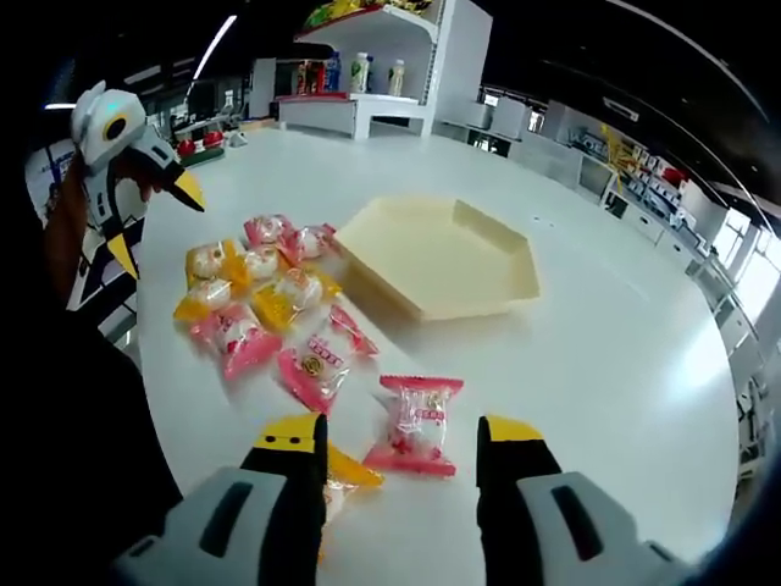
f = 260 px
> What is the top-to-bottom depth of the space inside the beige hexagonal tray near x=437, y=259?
~2.8 cm.
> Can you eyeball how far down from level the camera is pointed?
~44 deg.
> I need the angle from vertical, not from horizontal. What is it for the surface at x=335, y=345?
~76 deg.
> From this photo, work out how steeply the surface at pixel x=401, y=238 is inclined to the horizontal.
~3 deg.
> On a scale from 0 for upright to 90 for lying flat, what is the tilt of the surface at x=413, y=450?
~62 deg.
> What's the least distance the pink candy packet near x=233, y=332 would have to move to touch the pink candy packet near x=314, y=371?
~1.0 cm.
